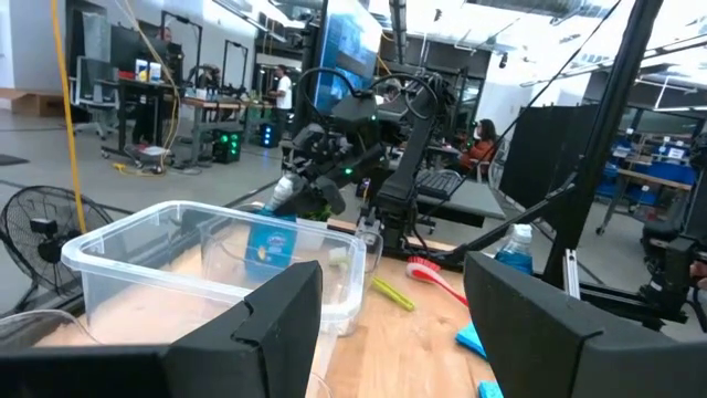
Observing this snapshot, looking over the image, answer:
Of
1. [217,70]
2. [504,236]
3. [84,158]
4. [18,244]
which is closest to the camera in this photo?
[504,236]

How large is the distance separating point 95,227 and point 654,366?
1.92m

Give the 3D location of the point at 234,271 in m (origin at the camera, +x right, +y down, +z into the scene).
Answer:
(-0.162, 0.092, 0.475)

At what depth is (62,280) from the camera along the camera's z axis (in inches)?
64.18

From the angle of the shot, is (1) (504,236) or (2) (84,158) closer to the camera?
(1) (504,236)

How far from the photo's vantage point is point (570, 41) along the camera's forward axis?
4.73 meters

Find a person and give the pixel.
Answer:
(484, 135)

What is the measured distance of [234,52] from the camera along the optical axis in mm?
5086

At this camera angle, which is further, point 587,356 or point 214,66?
point 214,66

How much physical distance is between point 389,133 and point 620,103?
453 millimetres

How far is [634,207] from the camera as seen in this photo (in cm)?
473.2

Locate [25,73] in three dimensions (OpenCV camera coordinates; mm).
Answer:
(-4227, -1650, 4538)

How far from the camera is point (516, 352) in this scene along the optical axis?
3.03 inches

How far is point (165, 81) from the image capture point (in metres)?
4.33

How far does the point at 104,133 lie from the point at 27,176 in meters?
1.84

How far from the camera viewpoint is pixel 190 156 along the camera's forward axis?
187.82 inches

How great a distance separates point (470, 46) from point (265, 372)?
5599 millimetres

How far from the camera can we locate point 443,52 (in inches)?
196.58
